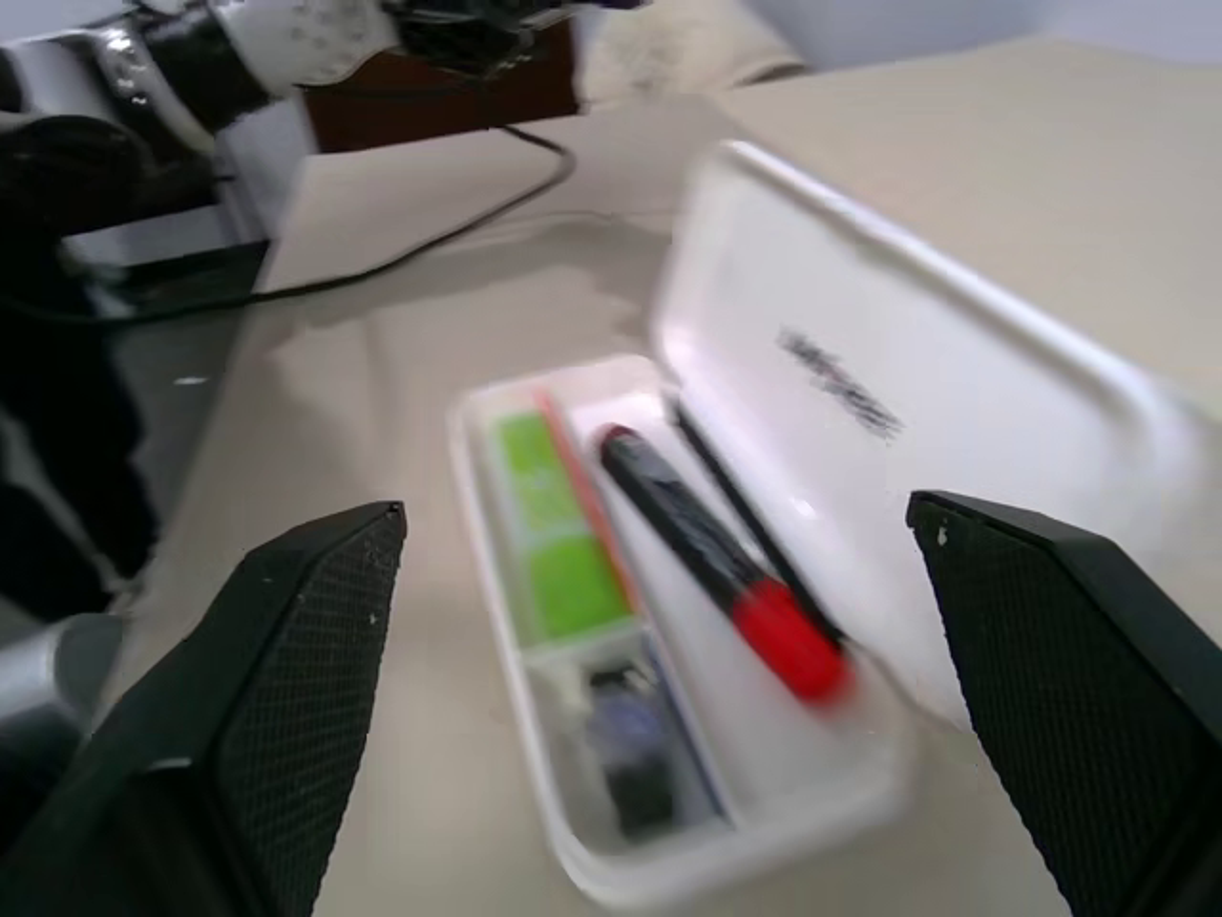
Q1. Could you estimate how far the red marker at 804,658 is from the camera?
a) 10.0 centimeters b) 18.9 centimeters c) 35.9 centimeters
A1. b

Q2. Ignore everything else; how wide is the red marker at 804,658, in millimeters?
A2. 15 millimeters

